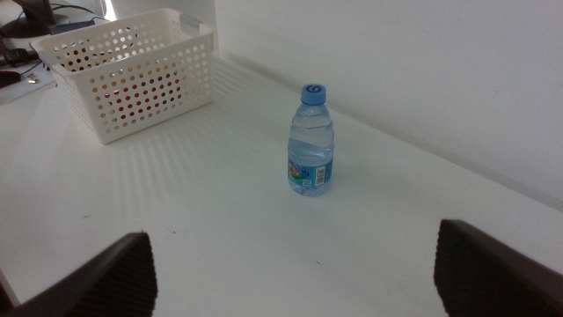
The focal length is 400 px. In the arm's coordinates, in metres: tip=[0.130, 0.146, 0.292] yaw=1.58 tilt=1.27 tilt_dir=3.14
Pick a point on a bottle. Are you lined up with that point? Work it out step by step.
Bottle: pixel (312, 145)
Going straight down, the gripper lands: below the picture
Error right in the picture ≈ 0.041 m
Error up in the picture ≈ 0.356 m
Picture right, in the arm's axes = (cos(yaw), sin(yaw)) = (cos(1.58), sin(1.58)) = (-0.009, 1.000)
Picture up, in the arm's axes = (-sin(yaw), cos(yaw)) = (-1.000, -0.009)
Move = error right × picture right + error up × picture up = 0.041 × (-0.009, 1.000) + 0.356 × (-1.000, -0.009) = (-0.356, 0.038) m
Goal = tip + move = (0.130, 0.146) + (-0.356, 0.038) = (-0.226, 0.184) m
Distance to move = √((-0.356)² + 0.038²) = 0.358 m
Lined up (within 0.02 m)? 0.358 ≥ 0.02, so no
